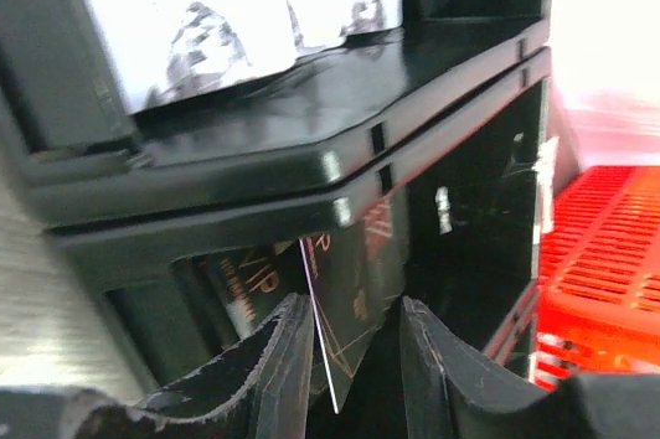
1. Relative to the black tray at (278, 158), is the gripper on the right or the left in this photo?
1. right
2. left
1. right
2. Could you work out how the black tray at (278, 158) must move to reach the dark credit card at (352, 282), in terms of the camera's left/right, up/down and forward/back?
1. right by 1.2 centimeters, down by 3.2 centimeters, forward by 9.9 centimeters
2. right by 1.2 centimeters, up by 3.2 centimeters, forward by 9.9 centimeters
1. right by 1.2 centimeters, down by 3.2 centimeters, forward by 9.9 centimeters
